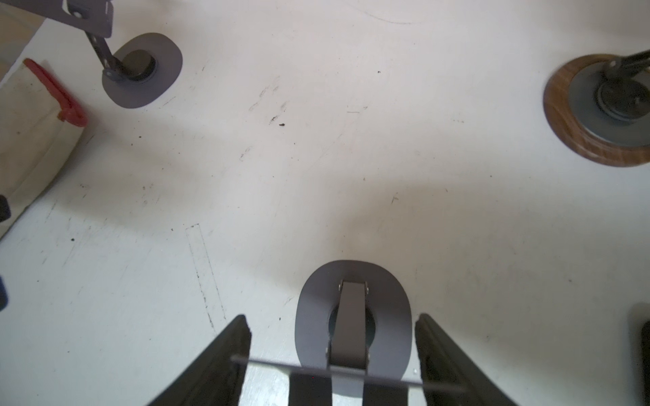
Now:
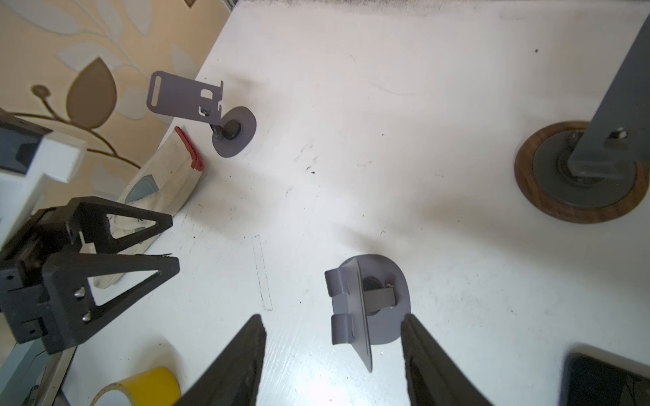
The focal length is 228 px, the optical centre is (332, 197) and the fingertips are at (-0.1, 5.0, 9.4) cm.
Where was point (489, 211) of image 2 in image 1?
[525, 160]
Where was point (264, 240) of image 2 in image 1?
[209, 230]
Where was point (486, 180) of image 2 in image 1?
[516, 123]
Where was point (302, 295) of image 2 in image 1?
[282, 306]
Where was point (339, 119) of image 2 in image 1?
[314, 53]
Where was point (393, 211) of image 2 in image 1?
[406, 171]
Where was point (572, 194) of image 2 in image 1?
[616, 132]
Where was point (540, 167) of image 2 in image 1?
[577, 103]
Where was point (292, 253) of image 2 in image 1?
[259, 245]
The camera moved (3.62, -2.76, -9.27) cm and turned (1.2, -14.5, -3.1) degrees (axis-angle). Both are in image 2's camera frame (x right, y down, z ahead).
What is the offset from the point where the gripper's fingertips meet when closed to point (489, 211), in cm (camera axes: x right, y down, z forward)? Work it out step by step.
Match in image 1: (525, 160)
Lens distortion: small
Corrected for the turn = (525, 160) rotated by (-1.2, 14.5, 3.1) degrees = (656, 169)
Parallax in x = 656 − 489 = 167 px
Pixels from centre = 656 − 332 = 324 px
Depth = (focal length × move right − pixels from centre × move ahead) ÷ parallax = (228 × 3.62 − 324 × (-9.27)) ÷ 167 = (825.36 − (-3003.48)) ÷ 167 = 3828.84 ÷ 167 = 22.9 cm
Right of the camera = (x − centre x) × depth ÷ focal length = (489 − 332) × 22.9 ÷ 228 = 15.8 cm
Down from the camera = (y − centre y) × depth ÷ focal length = (211 − 197) × 22.9 ÷ 228 = 1.4 cm
From the fingertips = (right, down, depth) − fingertips = (15.8, 1.4, 22.9) − (-0.1, 5.0, 9.4) = (15.9, -3.6, 13.5) cm
Between the fingers? no
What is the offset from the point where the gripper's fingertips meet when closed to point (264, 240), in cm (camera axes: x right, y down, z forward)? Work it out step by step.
Match in image 1: (209, 230)
Lens distortion: small, but non-square pixels can throw off triangulation
Estimated depth ≈ 30.1 cm
Right of the camera ≈ -8.9 cm
Down from the camera ≈ 5.4 cm
From the fingertips = (right, down, depth) − fingertips = (-8.9, 5.4, 30.1) − (-0.1, 5.0, 9.4) = (-8.8, 0.4, 20.7) cm
Between the fingers? no
